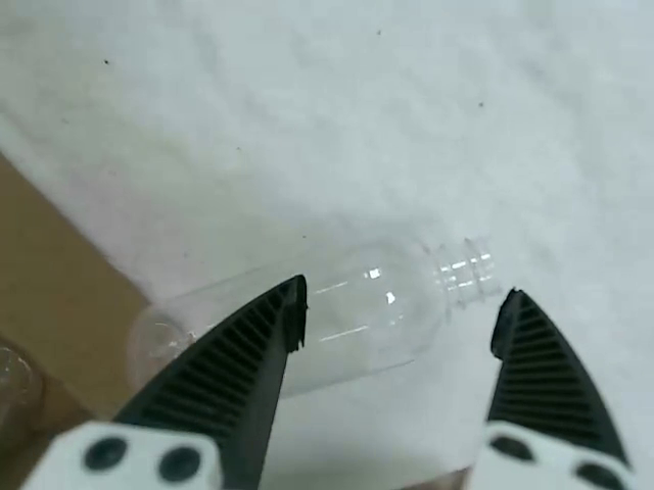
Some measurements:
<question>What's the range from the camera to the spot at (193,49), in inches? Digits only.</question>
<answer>5.8</answer>
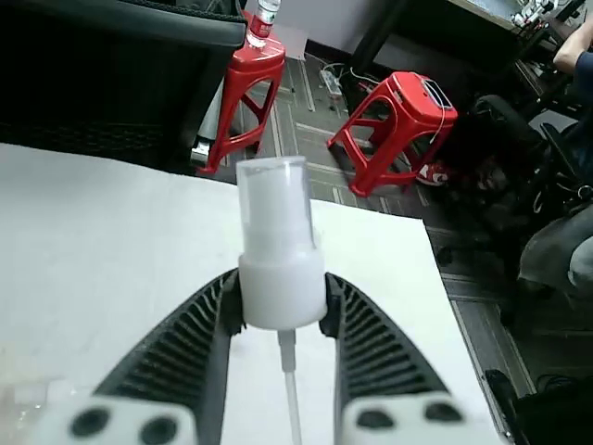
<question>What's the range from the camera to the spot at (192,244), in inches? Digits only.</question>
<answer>18.7</answer>
